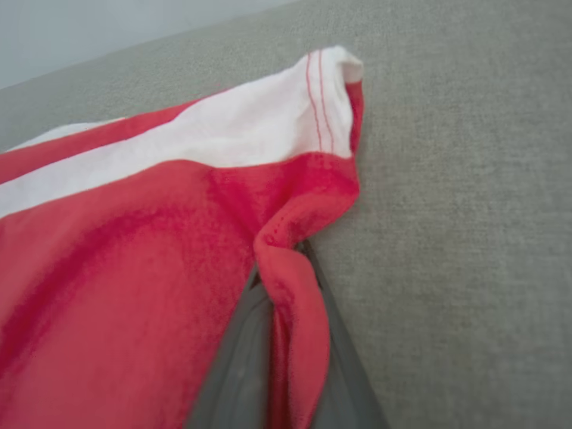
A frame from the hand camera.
### Is it more than 100 mm from the camera to the spot at pixel [531, 30]? Answer yes or no.
Yes.

### Is it more than 52 mm from the camera to the spot at pixel [567, 188]? Answer yes or no.
Yes.

### Is it more than 60 mm from the camera to the spot at pixel [463, 169]? Answer yes or no.
Yes.

### Is it more than 100 mm from the camera to the spot at pixel [463, 402]? Answer yes or no.
No.

### Is it more than 230 mm from the camera to the spot at pixel [78, 38]? Answer yes or no.
Yes.

### Is it more than 400 mm from the camera to the spot at pixel [338, 21]? Answer yes or no.
No.

### Please report the distance between the lens and the spot at pixel [382, 258]. Give it in mm. Tell me briefly.
97 mm or so.

### What's the 3D distance the spot at pixel [78, 38] to the spot at pixel [338, 21] (mm)? Tell me briefly.
473 mm or so.

